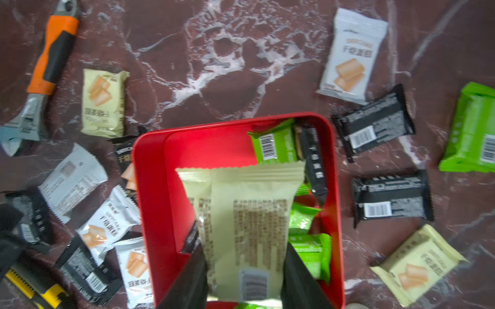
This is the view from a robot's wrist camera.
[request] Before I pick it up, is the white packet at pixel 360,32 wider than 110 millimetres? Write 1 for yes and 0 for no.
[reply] 0
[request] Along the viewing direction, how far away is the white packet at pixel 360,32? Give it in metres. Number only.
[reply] 0.184
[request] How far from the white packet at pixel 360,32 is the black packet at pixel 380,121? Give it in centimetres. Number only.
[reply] 9.1
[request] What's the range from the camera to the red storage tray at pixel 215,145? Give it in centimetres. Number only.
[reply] 21.3
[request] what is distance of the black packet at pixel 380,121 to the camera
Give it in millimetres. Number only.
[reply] 187
